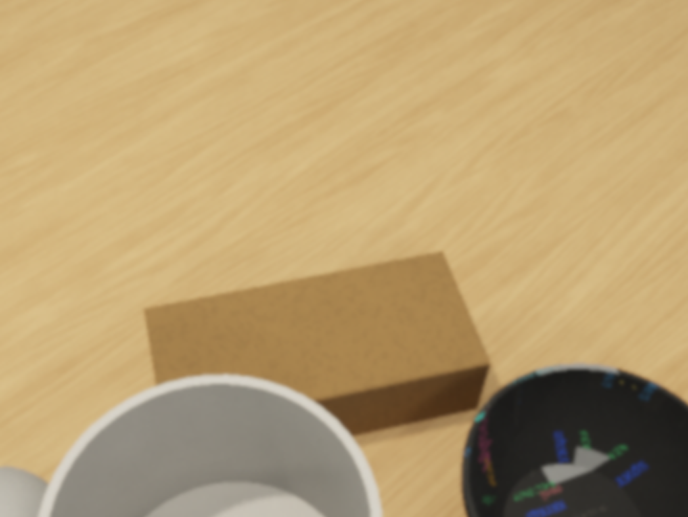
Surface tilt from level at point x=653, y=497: 52°
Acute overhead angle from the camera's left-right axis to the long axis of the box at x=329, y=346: 15°
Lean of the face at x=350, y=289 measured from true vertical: 90°
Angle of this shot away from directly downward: 40°
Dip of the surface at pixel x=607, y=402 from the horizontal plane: 70°
